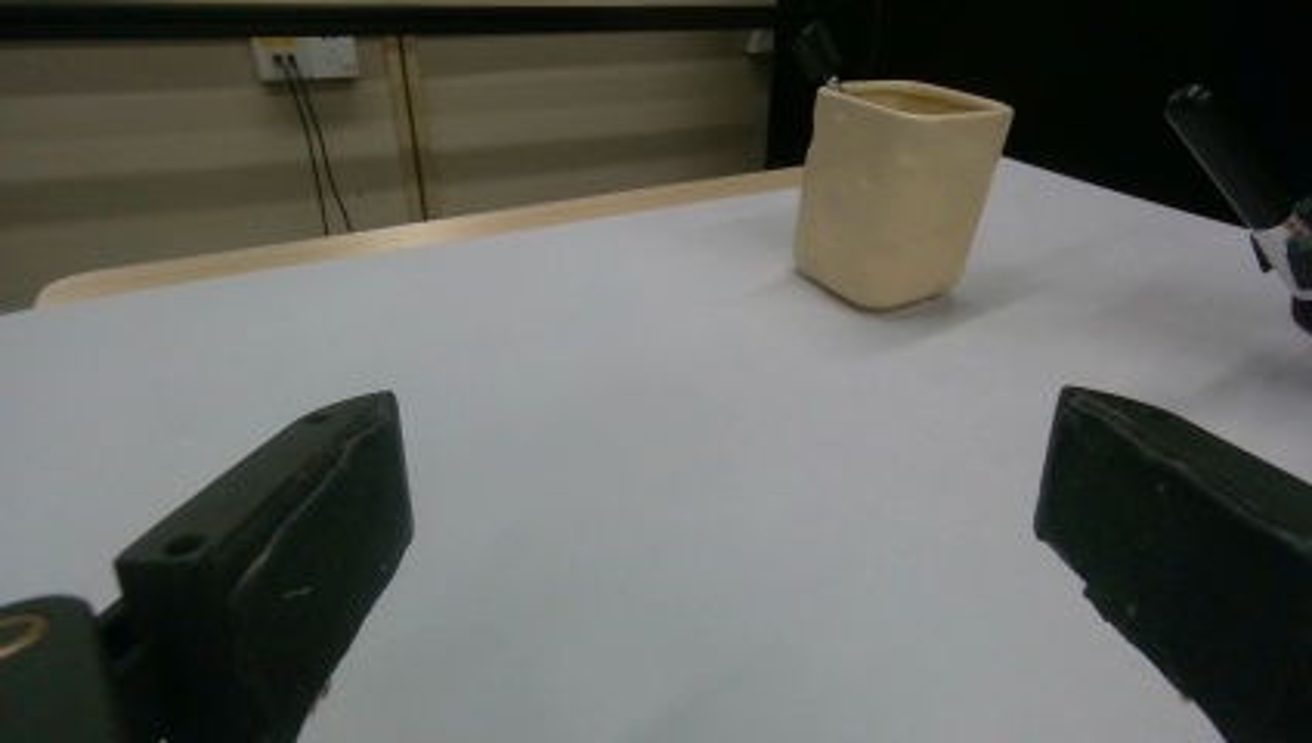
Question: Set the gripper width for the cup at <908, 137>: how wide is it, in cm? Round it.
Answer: I'd say 10 cm.

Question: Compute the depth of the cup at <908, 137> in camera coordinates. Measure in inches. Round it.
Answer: I'd say 13 in.

